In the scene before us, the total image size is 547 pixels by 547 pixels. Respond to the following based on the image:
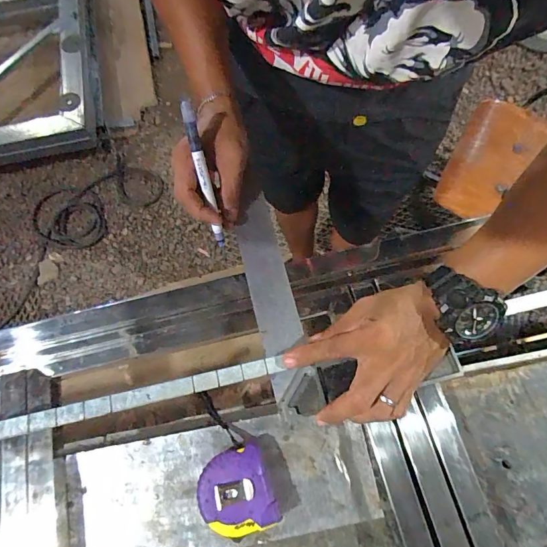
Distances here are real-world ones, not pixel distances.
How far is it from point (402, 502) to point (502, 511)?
0.106 m

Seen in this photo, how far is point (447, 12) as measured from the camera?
0.277 m

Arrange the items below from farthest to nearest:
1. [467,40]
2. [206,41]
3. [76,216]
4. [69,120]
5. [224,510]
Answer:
[76,216] → [69,120] → [206,41] → [224,510] → [467,40]

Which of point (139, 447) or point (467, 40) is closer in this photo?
point (467, 40)

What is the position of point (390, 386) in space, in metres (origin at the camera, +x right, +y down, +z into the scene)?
(0.102, 0.099, 0.344)

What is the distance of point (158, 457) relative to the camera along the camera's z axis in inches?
15.85

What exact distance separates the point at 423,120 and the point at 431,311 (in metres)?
0.345

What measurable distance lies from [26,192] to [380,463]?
155.0 cm

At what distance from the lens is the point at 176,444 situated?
0.406 m

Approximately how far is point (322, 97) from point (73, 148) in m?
1.270

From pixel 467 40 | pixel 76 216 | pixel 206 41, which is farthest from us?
pixel 76 216

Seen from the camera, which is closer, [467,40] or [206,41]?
[467,40]

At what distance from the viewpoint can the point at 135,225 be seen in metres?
1.389

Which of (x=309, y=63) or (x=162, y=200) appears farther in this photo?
(x=162, y=200)

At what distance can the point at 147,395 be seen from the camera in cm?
35.5

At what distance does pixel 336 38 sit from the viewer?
36.8 cm

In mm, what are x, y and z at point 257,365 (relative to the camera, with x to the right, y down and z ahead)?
(-16, 89, 375)

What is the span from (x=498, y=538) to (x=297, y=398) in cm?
21.6

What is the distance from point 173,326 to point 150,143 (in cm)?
127.1

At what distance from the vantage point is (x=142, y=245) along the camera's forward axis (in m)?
1.367

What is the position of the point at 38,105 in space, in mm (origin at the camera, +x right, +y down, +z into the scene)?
(-901, -642, 1435)

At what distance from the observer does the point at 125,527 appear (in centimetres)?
38.3

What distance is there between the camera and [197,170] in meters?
0.383
